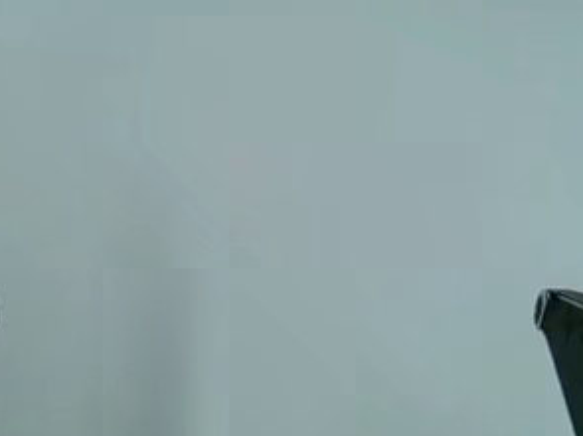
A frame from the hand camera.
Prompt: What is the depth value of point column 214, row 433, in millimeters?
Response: Its depth is about 176 mm.

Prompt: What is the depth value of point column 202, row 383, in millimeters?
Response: Its depth is about 183 mm.

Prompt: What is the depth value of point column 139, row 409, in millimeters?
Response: Its depth is about 172 mm.

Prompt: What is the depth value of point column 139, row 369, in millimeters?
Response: Its depth is about 178 mm.

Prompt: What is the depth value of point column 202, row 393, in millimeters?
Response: Its depth is about 181 mm.

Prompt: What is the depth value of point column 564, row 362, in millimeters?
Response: Its depth is about 101 mm.

